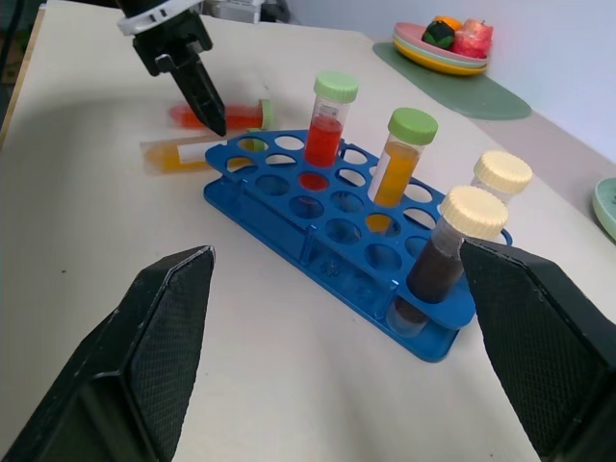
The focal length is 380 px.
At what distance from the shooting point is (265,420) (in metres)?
0.219

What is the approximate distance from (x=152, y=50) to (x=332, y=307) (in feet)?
0.825

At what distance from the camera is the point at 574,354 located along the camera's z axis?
0.062m

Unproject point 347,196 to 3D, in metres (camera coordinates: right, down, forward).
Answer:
(0.037, -0.028, 0.313)

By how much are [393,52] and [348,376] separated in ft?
2.289

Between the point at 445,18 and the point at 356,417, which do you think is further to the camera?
the point at 445,18

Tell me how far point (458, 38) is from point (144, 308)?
2.647ft

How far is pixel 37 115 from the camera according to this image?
39.7 centimetres

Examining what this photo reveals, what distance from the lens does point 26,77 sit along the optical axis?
1.457 ft

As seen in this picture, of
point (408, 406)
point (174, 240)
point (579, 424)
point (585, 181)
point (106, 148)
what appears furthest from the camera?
point (585, 181)

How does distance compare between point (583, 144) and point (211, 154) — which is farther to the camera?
point (583, 144)

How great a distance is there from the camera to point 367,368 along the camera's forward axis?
25.6cm

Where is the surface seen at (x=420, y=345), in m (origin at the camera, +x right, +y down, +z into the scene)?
(0.081, 0.079, 0.263)

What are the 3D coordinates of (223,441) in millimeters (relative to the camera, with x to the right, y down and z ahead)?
(-43, 116, 208)

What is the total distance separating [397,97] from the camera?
60.1cm

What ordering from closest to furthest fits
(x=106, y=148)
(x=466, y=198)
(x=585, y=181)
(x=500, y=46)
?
(x=466, y=198) → (x=106, y=148) → (x=585, y=181) → (x=500, y=46)

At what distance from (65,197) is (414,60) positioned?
62.9 cm

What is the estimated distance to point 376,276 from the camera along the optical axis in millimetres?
246

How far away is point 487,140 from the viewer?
54.3cm

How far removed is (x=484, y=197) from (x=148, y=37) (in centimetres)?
27.6

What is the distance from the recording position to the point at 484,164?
23.3cm
